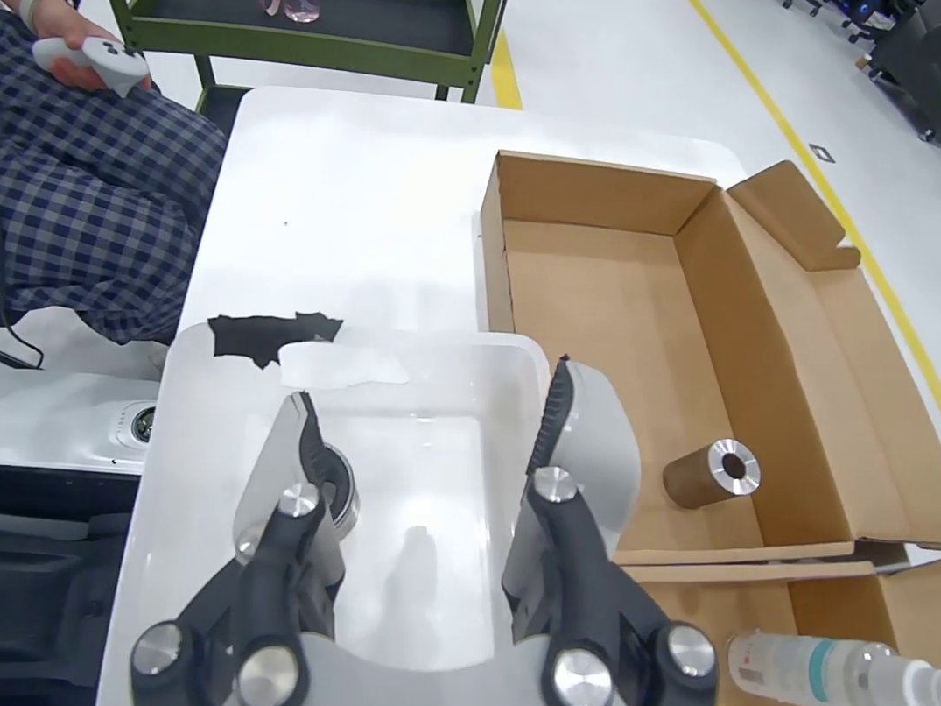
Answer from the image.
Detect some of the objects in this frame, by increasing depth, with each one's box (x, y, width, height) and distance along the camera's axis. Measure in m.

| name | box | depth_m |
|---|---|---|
| black tape piece | [207, 312, 136, 58] | 0.225 |
| metal cylinder | [663, 439, 99, 71] | 0.281 |
| white plastic bin | [234, 332, 314, 337] | 0.311 |

